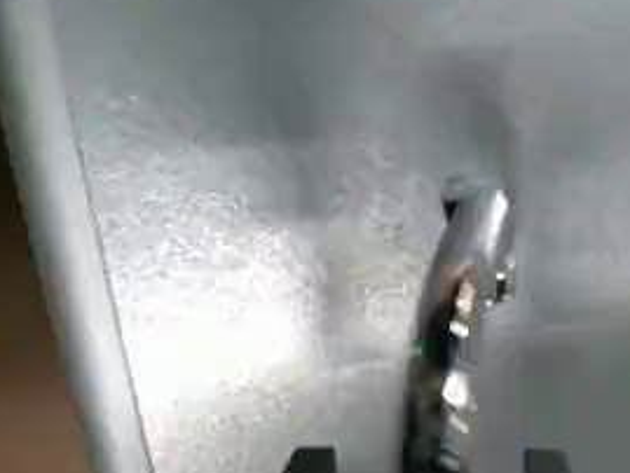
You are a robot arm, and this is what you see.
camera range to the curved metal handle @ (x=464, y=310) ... 16 centimeters
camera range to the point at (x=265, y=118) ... 16 centimeters
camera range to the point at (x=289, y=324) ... 17 centimeters
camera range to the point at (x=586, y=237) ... 16 centimeters
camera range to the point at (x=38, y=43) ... 15 centimeters
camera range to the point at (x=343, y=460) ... 18 centimeters
